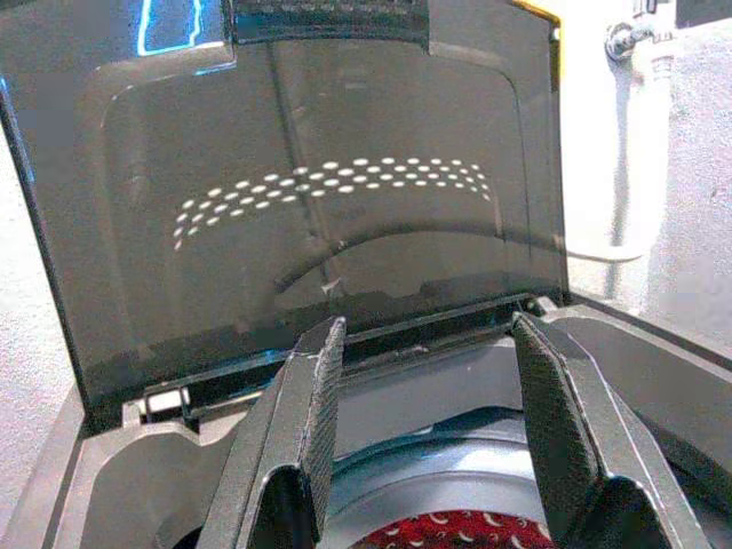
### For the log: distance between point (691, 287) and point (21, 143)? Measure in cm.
~83.1 cm

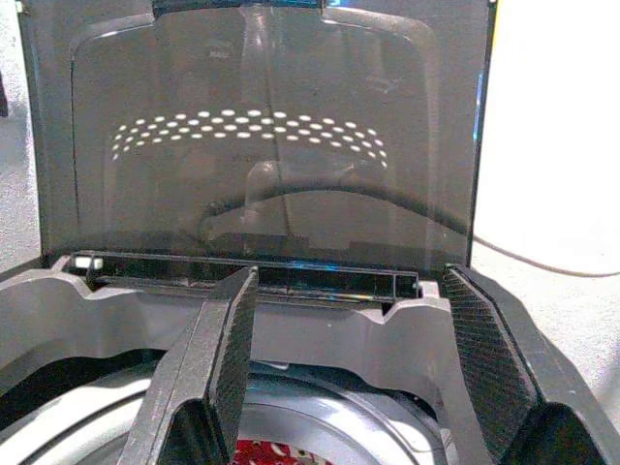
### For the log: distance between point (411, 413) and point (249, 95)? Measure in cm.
~34.8 cm

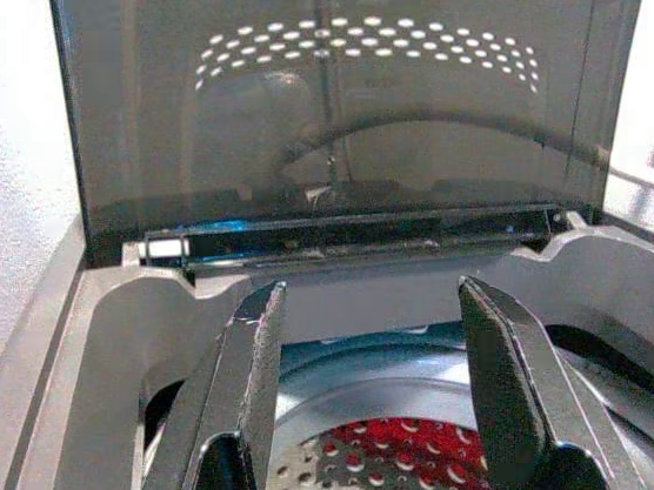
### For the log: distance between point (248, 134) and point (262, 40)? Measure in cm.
~6.3 cm

